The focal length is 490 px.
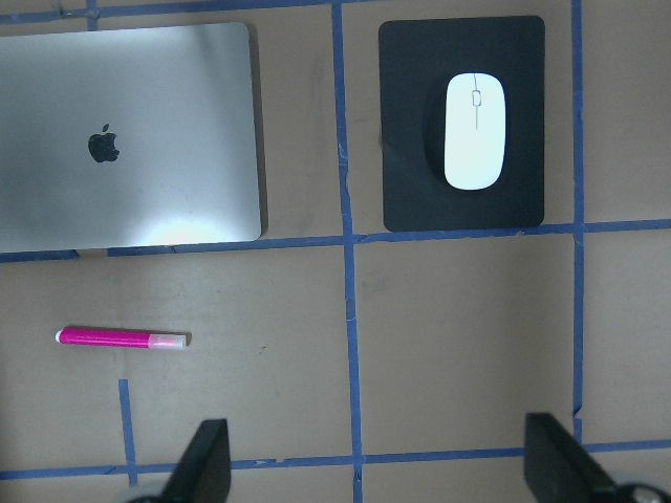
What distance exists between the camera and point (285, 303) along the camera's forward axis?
514 millimetres

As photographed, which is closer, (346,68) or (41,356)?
(346,68)

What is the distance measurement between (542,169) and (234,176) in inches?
12.35

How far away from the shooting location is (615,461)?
1.751 feet

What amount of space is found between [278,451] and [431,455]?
0.17 meters

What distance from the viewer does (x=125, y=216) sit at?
498 millimetres

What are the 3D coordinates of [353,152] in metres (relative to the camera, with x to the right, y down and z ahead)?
(0.016, -0.101, 0.497)

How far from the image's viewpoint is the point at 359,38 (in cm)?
48.4

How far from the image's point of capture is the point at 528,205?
1.648 ft

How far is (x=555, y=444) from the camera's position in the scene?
12.4cm

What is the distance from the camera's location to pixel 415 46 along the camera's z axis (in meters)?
0.48

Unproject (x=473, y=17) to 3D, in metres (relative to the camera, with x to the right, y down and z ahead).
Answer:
(0.134, -0.232, 0.482)

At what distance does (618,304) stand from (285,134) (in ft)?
1.28

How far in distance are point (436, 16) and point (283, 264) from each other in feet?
0.96

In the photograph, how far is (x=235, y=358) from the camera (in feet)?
1.71

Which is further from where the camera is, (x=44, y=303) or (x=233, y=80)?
(x=44, y=303)

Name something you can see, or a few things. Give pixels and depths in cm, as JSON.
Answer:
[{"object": "pen", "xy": [121, 339], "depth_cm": 51.0}]
